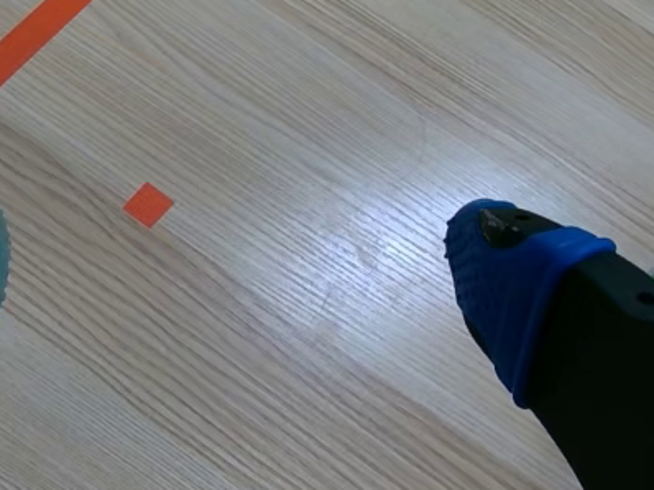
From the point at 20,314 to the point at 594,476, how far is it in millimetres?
285

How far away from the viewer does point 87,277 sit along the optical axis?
1.056 feet

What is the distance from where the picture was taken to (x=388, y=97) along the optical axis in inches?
15.73

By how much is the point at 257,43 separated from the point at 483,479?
277mm

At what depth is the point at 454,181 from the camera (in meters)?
0.393

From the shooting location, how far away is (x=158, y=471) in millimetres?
304

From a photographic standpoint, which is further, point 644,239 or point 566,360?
point 644,239

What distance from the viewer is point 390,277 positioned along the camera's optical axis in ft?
1.195

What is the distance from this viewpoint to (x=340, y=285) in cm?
35.6

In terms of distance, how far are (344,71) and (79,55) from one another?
0.519 feet

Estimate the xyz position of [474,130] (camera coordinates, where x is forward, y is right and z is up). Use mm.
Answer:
(408, 92, 72)

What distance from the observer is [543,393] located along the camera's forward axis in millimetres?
104

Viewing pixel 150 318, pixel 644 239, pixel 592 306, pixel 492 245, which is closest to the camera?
pixel 592 306

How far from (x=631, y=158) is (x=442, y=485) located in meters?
0.248

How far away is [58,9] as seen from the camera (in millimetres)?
360

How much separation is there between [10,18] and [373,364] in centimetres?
28.2

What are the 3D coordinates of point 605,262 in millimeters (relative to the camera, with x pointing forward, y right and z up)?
(94, 39, -2)

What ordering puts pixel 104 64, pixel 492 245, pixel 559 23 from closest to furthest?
1. pixel 492 245
2. pixel 104 64
3. pixel 559 23

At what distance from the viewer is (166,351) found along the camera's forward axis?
1.054 ft

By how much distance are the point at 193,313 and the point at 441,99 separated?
206 millimetres

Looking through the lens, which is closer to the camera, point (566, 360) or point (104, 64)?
point (566, 360)

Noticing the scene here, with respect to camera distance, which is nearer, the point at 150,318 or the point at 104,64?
the point at 150,318

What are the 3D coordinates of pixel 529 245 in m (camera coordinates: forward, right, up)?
(0.101, 0.031, 0.000)
